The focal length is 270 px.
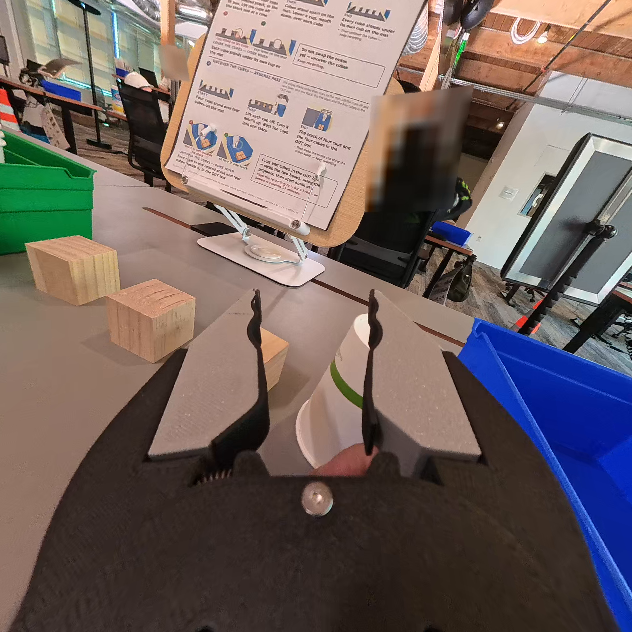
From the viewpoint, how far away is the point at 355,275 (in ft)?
2.002

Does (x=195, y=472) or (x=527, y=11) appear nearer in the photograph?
(x=195, y=472)

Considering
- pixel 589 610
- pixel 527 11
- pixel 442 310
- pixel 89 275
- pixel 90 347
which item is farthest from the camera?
pixel 527 11

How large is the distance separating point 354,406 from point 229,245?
454 millimetres

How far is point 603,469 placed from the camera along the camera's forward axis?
0.948ft

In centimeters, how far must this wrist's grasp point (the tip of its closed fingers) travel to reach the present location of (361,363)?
5.5

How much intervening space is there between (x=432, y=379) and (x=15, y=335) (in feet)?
1.070

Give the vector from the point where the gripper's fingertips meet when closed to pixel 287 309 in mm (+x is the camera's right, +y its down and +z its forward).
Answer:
(-42, 5, 239)

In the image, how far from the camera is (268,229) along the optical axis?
2217 mm

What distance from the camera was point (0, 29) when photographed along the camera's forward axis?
4.080 metres

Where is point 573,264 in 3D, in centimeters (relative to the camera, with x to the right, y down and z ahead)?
(58.4, -11.6, 60.2)

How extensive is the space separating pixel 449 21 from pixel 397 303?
15.544 ft

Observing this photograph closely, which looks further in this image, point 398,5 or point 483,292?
point 483,292

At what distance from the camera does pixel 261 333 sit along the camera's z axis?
0.243 m

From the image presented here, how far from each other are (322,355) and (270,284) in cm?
18.3

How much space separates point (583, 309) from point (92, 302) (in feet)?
21.888

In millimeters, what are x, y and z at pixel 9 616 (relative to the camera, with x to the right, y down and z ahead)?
(-130, 127, 112)

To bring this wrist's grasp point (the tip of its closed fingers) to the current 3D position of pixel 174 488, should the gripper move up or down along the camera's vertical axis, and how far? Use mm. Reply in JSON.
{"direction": "down", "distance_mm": 50}

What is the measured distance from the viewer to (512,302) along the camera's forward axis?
387.1 centimetres

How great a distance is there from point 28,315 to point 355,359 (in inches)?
12.07

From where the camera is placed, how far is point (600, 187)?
0.555 metres

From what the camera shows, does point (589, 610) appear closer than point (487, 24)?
Yes

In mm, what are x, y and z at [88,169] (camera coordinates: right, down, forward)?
(-298, -192, 347)

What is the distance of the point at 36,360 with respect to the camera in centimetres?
21.3

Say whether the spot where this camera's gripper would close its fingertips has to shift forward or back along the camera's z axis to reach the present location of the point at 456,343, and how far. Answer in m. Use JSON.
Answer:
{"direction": "forward", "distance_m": 0.303}

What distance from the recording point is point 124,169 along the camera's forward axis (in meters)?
3.993

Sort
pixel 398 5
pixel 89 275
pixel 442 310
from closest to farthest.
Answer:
pixel 89 275 < pixel 398 5 < pixel 442 310
